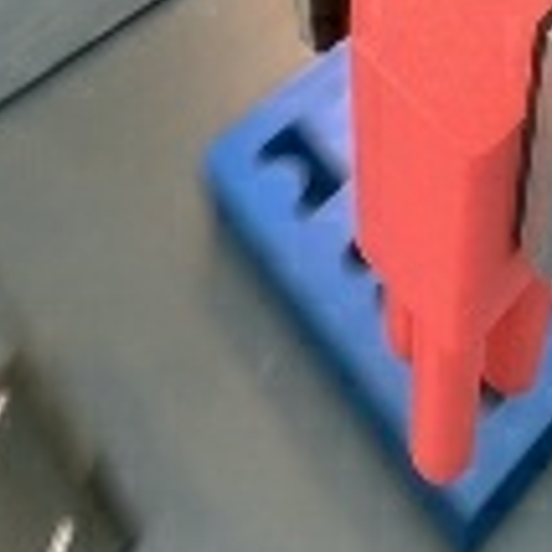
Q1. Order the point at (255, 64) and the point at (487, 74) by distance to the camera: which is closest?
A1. Of the point at (255, 64) and the point at (487, 74), the shallower in depth is the point at (487, 74).

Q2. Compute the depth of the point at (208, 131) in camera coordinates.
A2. From the lens, the point at (208, 131) is about 56.5 cm away.

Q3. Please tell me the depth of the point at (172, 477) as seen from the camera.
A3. Measured from the camera, the point at (172, 477) is 45.6 cm away.

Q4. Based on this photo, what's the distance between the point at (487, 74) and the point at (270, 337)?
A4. The direct distance between the point at (487, 74) and the point at (270, 337) works out to 37.6 cm.

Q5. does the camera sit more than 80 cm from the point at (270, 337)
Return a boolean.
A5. false

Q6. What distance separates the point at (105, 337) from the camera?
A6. Looking through the camera, the point at (105, 337) is about 50.2 cm away.

